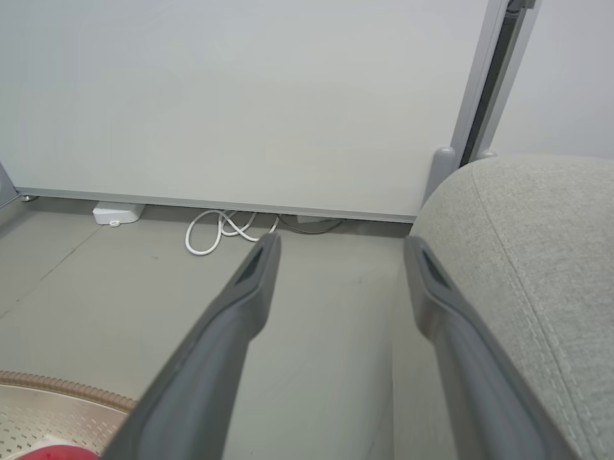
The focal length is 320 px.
lens-to-point (429,269) distance (cm): 8.6
nearer to lens (point (536,234) / point (321,67)): point (536,234)
point (242,404) depth value (cm): 44.7
which nearer point (327,112) vs point (244,248): point (327,112)
point (93,255) depth estimate (cm): 69.6
point (321,67)–point (429,269) distance (cm): 50.7
